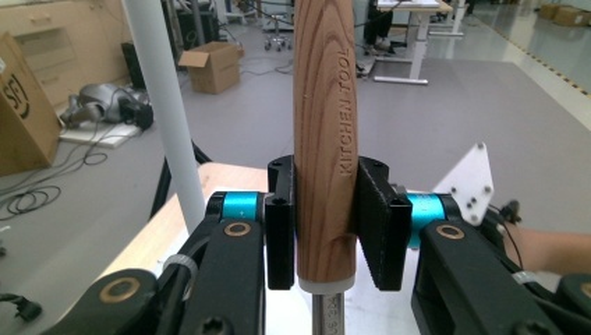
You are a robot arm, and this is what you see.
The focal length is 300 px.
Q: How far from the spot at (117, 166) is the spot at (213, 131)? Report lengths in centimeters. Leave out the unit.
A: 64.9
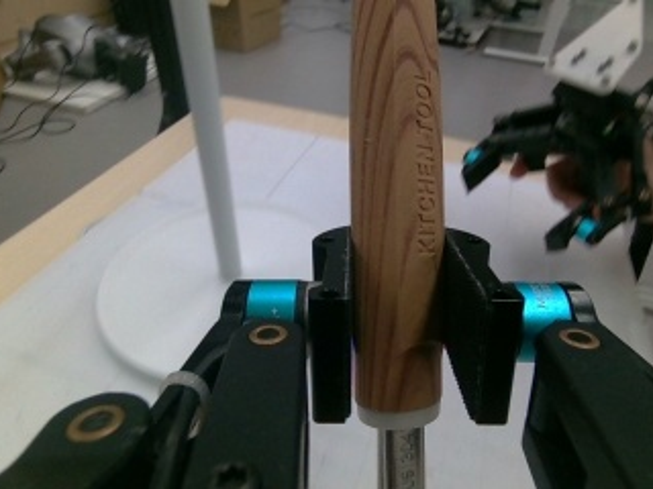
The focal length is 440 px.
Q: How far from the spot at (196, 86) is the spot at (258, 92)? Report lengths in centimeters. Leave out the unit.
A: 212.5
